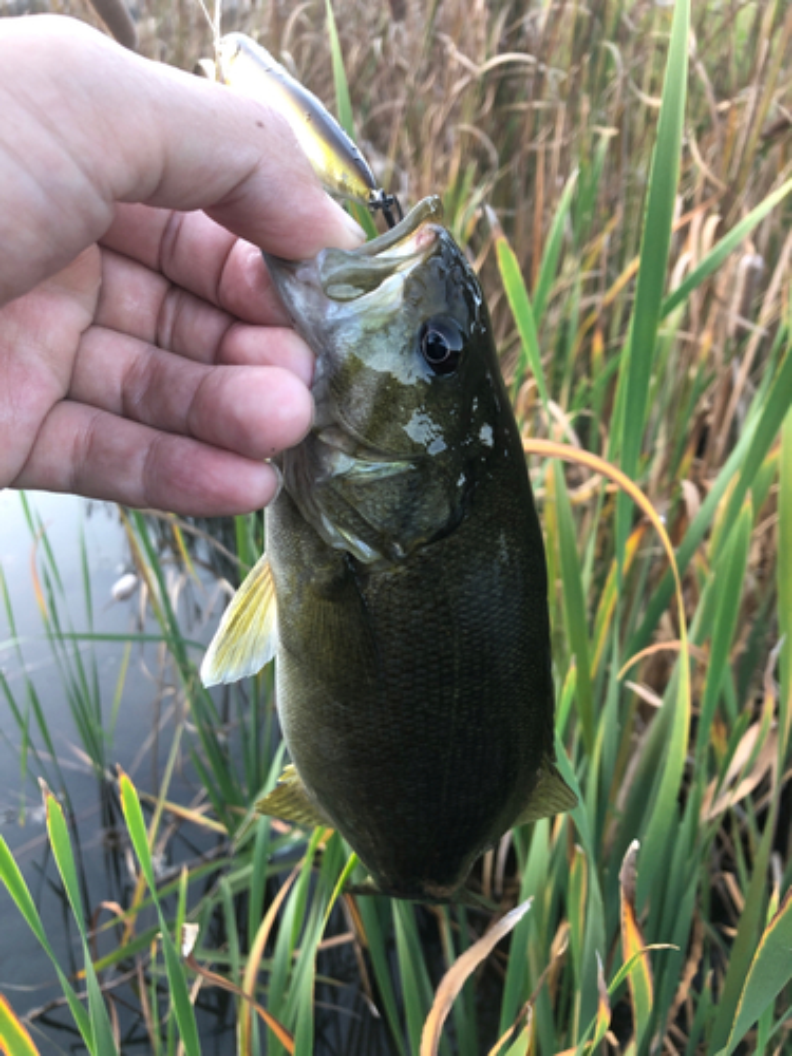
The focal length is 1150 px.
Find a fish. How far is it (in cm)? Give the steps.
Position in the image: (404, 577)
Edge pixels: (385, 235), (417, 900)
Size in the image = √((417 − 385)² + (900 − 235)²) = 666 px
Actual size ≈ 19.9 cm
Depth = focal length × actual size ÷ size in the image = 1150 × 19.9 ÷ 666 = 34.4 cm
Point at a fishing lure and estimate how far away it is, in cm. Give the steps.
Position in the image: (303, 121)
Edge pixels: (220, 39), (398, 220)
Size in the image = √((398 − 220)² + (220 − 39)²) = 254 px
Actual size ≈ 7.2 cm
Depth = focal length × actual size ÷ size in the image = 1150 × 7.2 ÷ 254 = 32.6 cm
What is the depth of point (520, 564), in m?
0.341
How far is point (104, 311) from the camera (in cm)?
37.7
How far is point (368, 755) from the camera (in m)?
0.354
